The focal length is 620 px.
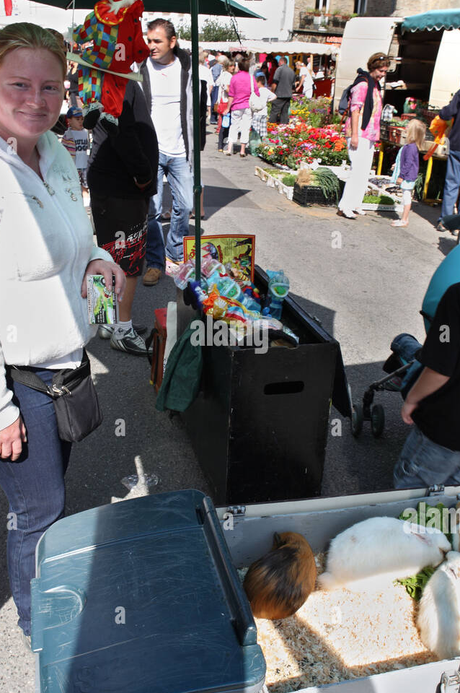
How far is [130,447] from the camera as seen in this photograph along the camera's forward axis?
3.93 metres

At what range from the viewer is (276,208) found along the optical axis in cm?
1003

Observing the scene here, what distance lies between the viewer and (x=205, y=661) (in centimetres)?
148

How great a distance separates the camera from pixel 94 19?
3500 millimetres

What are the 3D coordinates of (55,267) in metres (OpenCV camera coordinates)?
(-0.56, -0.25, 1.99)

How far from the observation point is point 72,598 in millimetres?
1644

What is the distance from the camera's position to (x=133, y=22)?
355 centimetres

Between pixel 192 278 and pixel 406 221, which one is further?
pixel 406 221

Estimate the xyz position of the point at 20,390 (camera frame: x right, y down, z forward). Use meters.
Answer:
(-0.70, 0.15, 2.06)

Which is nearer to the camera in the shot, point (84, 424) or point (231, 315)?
point (84, 424)

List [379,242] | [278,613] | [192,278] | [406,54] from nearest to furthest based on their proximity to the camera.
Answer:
[278,613], [192,278], [379,242], [406,54]

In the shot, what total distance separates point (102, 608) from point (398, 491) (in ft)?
4.10

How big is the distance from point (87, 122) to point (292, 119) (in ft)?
39.3

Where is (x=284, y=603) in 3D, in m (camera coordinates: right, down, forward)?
(0.18, 0.86, 2.02)

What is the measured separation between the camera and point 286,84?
1675cm

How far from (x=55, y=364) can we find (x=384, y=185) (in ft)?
34.4

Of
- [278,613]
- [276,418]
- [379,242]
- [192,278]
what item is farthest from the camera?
[379,242]

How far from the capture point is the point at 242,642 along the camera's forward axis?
1527mm

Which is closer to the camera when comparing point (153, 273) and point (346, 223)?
point (153, 273)

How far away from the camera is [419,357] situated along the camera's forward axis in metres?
2.74

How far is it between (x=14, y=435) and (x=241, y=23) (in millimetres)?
41637

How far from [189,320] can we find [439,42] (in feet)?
44.5

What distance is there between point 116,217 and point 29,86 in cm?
265
